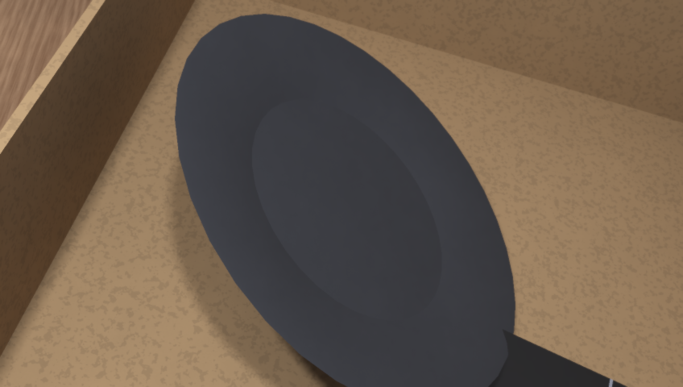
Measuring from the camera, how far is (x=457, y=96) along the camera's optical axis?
1.908 feet

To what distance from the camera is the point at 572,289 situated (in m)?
0.49

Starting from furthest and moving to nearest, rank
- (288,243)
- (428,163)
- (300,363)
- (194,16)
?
1. (194,16)
2. (428,163)
3. (300,363)
4. (288,243)

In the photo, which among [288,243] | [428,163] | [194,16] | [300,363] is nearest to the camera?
[288,243]

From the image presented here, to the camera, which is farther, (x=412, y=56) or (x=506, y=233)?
(x=412, y=56)

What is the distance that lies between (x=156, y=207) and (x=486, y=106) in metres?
0.25

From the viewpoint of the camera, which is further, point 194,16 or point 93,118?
point 194,16

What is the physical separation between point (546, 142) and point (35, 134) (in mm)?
358

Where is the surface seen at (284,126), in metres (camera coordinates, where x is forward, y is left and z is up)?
(0.421, 0.030, 0.035)

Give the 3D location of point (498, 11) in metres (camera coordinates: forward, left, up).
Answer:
(0.579, -0.113, 0.131)

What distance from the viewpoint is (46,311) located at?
0.40m

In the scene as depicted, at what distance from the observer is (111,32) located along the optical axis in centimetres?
40.9

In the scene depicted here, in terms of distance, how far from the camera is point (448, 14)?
1.931 ft

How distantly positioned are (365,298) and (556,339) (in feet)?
0.43

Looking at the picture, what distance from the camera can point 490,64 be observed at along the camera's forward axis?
61.3 centimetres

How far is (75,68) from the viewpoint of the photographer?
1.211ft

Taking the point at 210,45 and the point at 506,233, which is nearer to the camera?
the point at 210,45

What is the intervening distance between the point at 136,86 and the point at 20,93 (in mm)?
73

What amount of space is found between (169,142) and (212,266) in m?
0.10

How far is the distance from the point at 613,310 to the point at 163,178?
28.0 centimetres

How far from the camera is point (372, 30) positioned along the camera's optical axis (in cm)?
61.0

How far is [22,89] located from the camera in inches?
19.61

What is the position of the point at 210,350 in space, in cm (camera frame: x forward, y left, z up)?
(40.7, 6.6, -7.9)
